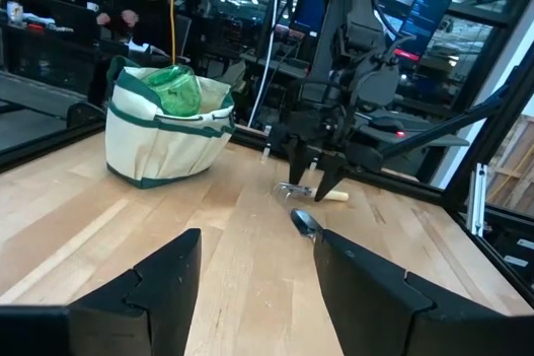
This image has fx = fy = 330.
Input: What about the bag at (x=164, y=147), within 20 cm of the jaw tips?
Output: nope
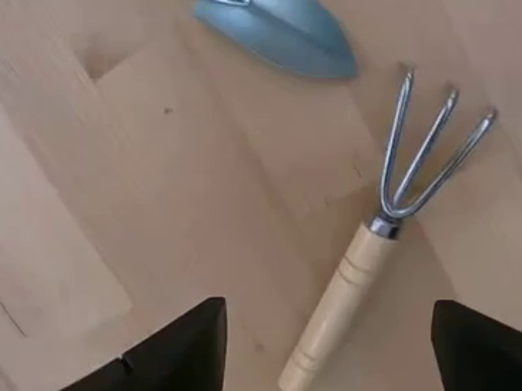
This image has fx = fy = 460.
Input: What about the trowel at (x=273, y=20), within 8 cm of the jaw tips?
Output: nope
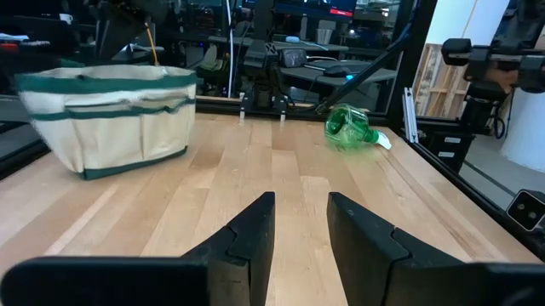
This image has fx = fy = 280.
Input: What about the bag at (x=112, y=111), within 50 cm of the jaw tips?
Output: yep
